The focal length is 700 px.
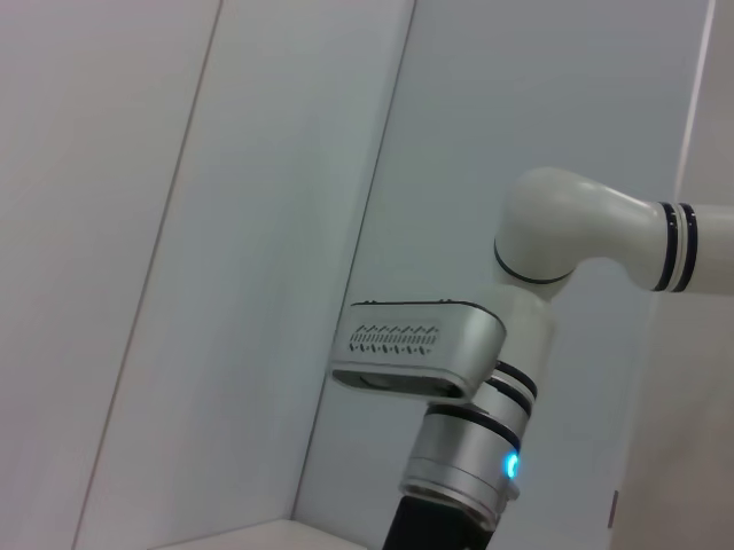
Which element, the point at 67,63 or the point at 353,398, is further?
the point at 353,398

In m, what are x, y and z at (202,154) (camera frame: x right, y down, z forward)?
(-0.145, -0.115, 0.648)

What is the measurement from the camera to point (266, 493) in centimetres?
83.9

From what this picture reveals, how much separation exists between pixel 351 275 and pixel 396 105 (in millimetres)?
245

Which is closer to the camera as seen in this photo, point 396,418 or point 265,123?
point 265,123

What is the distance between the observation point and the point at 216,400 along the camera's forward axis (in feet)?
2.365

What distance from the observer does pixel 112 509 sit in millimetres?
614

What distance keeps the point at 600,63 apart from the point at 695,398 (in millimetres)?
1059

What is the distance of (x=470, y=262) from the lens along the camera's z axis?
34.96 inches

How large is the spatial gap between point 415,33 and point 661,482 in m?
1.221

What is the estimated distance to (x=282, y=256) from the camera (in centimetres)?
79.1

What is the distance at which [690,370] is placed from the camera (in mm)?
1665

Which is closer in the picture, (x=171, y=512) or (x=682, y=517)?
(x=171, y=512)

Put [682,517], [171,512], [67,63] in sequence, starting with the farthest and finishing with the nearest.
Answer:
1. [682,517]
2. [171,512]
3. [67,63]

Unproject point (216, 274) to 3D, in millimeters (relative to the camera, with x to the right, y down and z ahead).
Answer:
(-142, -4, 690)

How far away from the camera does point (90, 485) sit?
1.919ft

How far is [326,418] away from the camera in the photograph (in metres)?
0.912

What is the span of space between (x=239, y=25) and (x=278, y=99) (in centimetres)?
9.2

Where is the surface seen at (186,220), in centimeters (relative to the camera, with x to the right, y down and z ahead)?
(-15.8, -5.3, 64.1)

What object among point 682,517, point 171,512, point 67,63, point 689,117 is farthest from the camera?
point 682,517

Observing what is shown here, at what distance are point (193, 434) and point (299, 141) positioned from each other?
338 millimetres

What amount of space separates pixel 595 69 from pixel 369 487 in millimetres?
595

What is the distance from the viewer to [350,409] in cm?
90.4
